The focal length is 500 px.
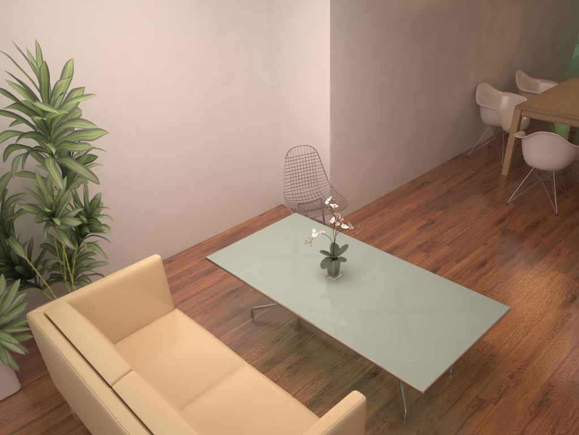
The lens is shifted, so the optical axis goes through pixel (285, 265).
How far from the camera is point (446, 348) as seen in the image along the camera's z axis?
2763 millimetres

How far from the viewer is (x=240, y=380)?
2833mm

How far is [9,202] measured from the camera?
3183mm

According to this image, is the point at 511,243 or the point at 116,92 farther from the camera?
the point at 511,243

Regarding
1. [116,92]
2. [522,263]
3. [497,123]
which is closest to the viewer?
[116,92]

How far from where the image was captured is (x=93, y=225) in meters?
3.39

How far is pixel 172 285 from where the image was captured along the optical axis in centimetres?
437

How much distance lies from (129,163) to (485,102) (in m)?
4.52

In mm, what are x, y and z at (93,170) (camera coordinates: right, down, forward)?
(-1510, -750, 3910)

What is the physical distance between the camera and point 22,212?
3.20 metres

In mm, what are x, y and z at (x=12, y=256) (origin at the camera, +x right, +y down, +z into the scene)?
(-1843, -66, 3361)

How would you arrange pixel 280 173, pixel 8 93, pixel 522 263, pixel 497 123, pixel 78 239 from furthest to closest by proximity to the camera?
pixel 497 123, pixel 280 173, pixel 522 263, pixel 78 239, pixel 8 93

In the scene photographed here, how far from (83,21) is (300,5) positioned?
1785mm

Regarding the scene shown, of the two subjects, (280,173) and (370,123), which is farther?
(280,173)

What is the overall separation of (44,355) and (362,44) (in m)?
3.60

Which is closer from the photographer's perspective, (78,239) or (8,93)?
(8,93)

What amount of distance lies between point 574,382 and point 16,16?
4.28 metres

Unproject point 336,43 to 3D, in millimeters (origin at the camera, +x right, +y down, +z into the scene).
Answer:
(432, -1883, 4227)

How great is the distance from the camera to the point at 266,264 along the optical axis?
355cm

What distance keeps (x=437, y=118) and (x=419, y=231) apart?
1.69 meters

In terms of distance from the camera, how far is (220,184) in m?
4.86

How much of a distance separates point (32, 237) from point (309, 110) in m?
2.64

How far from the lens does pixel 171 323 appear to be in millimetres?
3280
